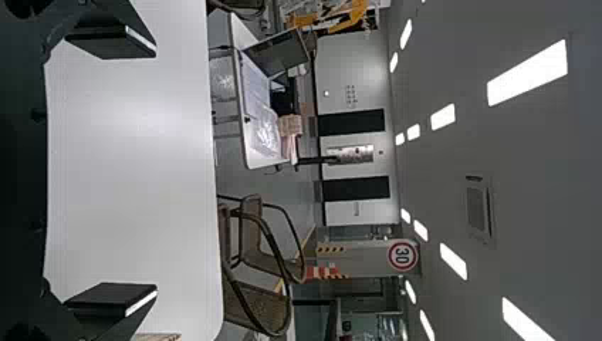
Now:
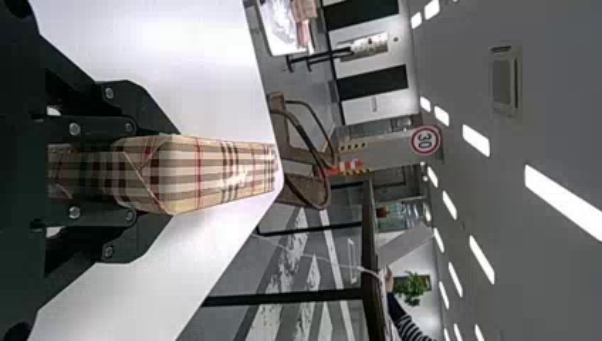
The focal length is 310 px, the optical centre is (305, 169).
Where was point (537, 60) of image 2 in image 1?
[506, 194]
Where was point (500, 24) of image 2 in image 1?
[472, 157]
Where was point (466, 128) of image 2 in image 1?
[444, 247]
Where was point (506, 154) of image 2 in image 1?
[483, 280]
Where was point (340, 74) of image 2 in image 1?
[326, 176]
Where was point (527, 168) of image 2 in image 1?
[504, 300]
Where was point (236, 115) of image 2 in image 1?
[170, 257]
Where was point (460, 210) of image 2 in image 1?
[438, 334]
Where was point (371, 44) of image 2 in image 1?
[357, 153]
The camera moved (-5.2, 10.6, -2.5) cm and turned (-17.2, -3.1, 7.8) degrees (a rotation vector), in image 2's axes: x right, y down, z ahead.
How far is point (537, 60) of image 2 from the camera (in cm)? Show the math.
In image 1: (506, 194)
Lens distortion: small
With the camera's turn undone = (506, 194) rotated by (17.2, 3.1, -7.8) degrees = (534, 68)
Parallax in y = 68 - 60 = 8 px, too small to triangulate
Estimated depth: about 303.5 cm
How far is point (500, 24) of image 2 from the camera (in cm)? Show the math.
In image 1: (472, 157)
Lens distortion: small
With the camera's turn undone = (472, 157) rotated by (17.2, 3.1, -7.8) degrees = (497, 31)
Parallax in y = 31 - 24 = 7 px, too small to triangulate
Estimated depth: about 368.6 cm
